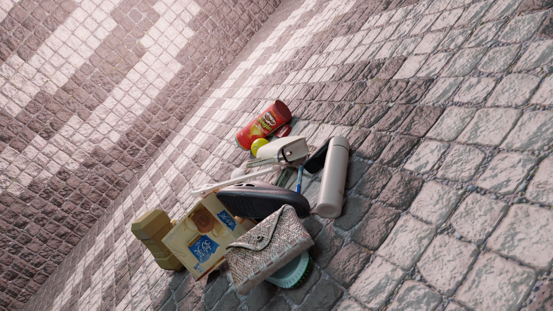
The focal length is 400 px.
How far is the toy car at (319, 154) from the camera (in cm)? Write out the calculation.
Edges: (303, 166), (332, 137)
True size across the view ≈ 10.4 cm
Size in pixels = √((332 - 303)² + (166 - 137)²) = 41 px
Distance from the camera = focal length × true size / size in pixels = 400 × 10.4 / 41 = 101.5 cm
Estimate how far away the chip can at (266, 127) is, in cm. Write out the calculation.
Edges: (239, 147), (287, 106)
True size across the view ≈ 22.6 cm
Size in pixels = √((287 - 239)² + (147 - 106)²) = 63 px
Distance from the camera = focal length × true size / size in pixels = 400 × 22.6 / 63 = 143.5 cm
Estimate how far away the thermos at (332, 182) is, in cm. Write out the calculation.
Edges: (341, 136), (326, 218)
True size across the view ≈ 19.0 cm
Size in pixels = √((341 - 326)² + (218 - 136)²) = 83 px
Distance from the camera = focal length × true size / size in pixels = 400 × 19.0 / 83 = 91.6 cm
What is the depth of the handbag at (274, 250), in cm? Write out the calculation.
Edges: (231, 274), (301, 223)
True size across the view ≈ 18.0 cm
Size in pixels = √((301 - 231)² + (274 - 223)²) = 87 px
Distance from the camera = focal length × true size / size in pixels = 400 × 18.0 / 87 = 82.8 cm
